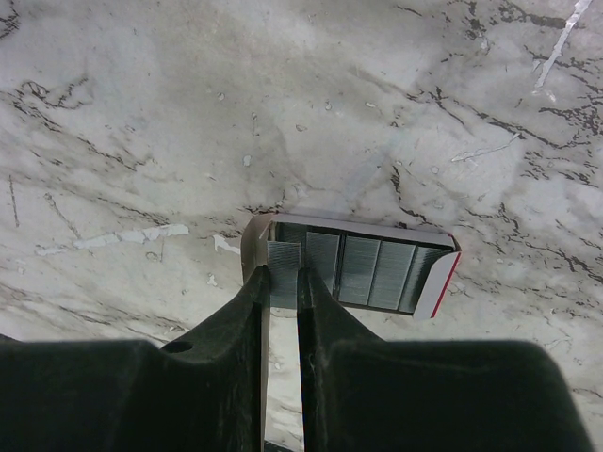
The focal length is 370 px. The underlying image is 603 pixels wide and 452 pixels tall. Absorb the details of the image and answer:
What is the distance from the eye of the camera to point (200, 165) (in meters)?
0.137

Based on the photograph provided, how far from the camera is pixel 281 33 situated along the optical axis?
10.5 centimetres

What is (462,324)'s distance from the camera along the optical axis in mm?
168

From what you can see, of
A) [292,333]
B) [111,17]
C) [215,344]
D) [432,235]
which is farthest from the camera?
[292,333]

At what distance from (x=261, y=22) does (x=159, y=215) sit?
0.291ft

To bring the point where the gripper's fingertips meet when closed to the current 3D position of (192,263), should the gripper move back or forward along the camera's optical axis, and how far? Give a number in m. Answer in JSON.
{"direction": "forward", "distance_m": 0.022}

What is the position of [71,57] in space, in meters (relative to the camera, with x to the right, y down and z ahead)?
(-0.075, -0.055, 0.119)

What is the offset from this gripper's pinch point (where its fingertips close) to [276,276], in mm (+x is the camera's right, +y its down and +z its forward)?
(-4, 2, 4)

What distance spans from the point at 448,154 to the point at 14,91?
0.497 ft

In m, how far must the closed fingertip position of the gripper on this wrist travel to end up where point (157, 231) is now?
0.061

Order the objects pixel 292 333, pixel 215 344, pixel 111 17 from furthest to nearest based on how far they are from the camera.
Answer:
pixel 292 333 → pixel 111 17 → pixel 215 344

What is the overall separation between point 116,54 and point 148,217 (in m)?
0.066

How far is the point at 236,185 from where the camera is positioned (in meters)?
0.140

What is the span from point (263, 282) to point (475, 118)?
83 mm

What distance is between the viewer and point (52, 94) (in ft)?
0.421

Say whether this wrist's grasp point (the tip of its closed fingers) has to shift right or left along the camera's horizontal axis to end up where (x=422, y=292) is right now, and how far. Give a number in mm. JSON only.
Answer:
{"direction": "right", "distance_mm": 54}

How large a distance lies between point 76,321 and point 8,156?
0.371 feet

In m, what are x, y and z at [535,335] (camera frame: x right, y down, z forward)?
(0.104, 0.048, 0.165)

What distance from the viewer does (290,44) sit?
106 mm

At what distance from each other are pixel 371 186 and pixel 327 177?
0.016 metres

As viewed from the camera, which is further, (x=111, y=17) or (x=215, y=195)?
(x=215, y=195)

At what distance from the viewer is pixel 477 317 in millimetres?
163

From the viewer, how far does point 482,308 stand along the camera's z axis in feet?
0.523

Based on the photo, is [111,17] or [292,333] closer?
[111,17]

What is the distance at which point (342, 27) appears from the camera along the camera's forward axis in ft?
0.332

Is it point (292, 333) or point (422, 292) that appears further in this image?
point (292, 333)

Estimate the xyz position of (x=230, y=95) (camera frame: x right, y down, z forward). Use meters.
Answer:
(-0.023, -0.042, 0.118)
